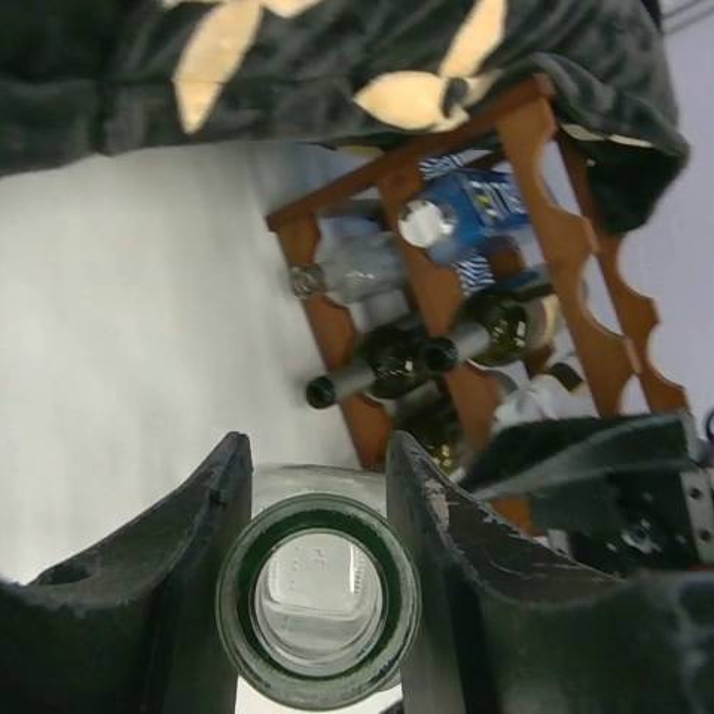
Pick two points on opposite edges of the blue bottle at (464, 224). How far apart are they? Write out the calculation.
Real size ≈ 6.4 cm
Opposite edges: (450, 173), (473, 255)
Size in the image = √((473 − 450)² + (255 − 173)²) = 85 px
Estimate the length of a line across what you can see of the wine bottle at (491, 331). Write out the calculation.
Real size ≈ 6.6 cm
Opposite edges: (473, 295), (507, 363)
Size in the image = √((507 − 473)² + (363 − 295)²) = 76 px
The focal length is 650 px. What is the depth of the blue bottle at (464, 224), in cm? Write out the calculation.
Depth = focal length × real size / size in the image = 650 × 6.4 / 85 = 48.9 cm
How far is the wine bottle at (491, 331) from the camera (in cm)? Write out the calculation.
Depth = focal length × real size / size in the image = 650 × 6.6 / 76 = 56.4 cm
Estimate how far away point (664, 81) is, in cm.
55.4
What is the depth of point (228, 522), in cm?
10.6
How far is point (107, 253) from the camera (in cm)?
44.6
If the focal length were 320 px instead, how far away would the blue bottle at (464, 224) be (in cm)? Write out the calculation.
Depth = focal length × real size / size in the image = 320 × 6.4 / 85 = 24.1 cm
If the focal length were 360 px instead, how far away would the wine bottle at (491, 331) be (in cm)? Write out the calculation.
Depth = focal length × real size / size in the image = 360 × 6.6 / 76 = 31.3 cm
